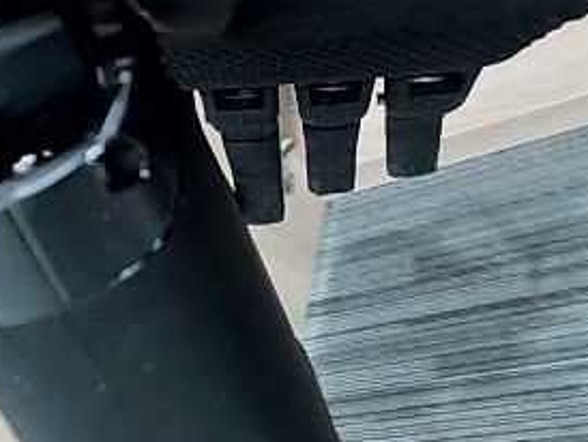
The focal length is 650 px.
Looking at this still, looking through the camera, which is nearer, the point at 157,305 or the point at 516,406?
the point at 157,305

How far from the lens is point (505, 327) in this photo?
0.63 metres

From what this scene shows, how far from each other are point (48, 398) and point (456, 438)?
60.1 cm

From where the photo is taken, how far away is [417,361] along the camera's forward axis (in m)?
0.65

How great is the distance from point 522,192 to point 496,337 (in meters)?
0.15

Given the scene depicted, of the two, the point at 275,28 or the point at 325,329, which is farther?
the point at 325,329

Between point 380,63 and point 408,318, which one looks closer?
point 380,63

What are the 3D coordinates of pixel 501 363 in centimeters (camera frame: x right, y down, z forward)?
(19.2, 13.5, 61.9)

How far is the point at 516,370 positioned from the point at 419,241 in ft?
0.51

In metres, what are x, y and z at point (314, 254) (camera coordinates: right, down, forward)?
(0.018, 0.036, 0.684)

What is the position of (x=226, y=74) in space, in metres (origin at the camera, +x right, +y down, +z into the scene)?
(-0.009, -0.018, 0.079)

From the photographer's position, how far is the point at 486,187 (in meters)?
0.67

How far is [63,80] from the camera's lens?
0.06 meters

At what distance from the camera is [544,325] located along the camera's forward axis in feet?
2.02

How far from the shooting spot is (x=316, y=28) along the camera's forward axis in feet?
0.23

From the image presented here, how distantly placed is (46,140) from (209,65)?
2.2 centimetres

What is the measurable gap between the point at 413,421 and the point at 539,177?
27.1 centimetres

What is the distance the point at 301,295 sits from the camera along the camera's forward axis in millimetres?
659

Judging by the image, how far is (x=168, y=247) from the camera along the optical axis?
2.71 inches

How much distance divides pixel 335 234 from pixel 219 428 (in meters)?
0.65

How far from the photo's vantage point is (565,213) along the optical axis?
0.64 metres
